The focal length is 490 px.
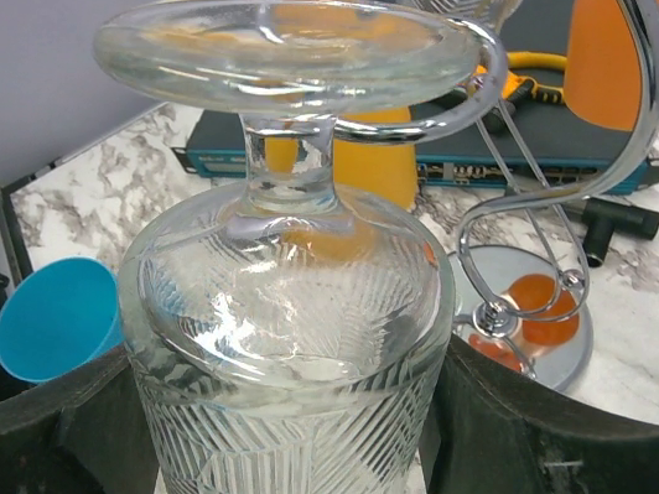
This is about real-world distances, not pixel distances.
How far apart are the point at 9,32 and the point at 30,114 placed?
0.102 m

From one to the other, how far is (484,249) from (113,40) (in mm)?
413

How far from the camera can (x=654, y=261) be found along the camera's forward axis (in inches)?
16.14

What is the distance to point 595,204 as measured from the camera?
423mm

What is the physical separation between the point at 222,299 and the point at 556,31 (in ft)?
1.824

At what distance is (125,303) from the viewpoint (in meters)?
0.086

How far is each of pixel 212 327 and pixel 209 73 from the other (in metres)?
0.038

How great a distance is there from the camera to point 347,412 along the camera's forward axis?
0.256 feet

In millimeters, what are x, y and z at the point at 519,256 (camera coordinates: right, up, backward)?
(169, -9, -434)

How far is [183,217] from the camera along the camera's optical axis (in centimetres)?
9.5

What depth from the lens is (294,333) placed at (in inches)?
2.97

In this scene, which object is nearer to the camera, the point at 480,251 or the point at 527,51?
the point at 480,251

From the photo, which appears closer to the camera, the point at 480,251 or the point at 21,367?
the point at 21,367

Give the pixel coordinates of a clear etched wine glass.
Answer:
(290,374)

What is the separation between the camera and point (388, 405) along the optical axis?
82 millimetres

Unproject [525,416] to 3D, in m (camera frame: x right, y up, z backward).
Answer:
(0.030, -0.026, -0.074)

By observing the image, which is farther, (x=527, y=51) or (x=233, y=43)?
(x=527, y=51)

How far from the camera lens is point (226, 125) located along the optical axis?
1.755ft

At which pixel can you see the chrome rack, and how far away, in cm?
(658, 73), 16.4 cm
